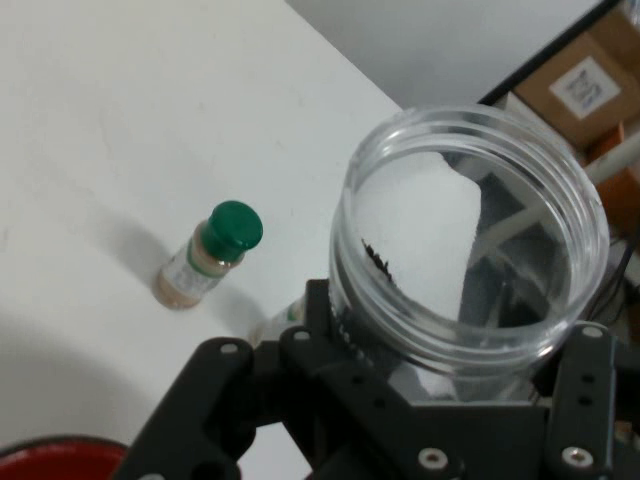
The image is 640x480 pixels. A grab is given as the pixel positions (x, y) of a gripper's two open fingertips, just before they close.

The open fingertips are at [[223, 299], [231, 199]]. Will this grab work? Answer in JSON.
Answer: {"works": true}

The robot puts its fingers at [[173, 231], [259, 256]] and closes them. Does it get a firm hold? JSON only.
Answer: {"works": true}

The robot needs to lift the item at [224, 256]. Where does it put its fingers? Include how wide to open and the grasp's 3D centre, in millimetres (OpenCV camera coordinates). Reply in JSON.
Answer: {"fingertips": [[186, 213], [249, 274]], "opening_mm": 60, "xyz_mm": [-70, 3, 414]}

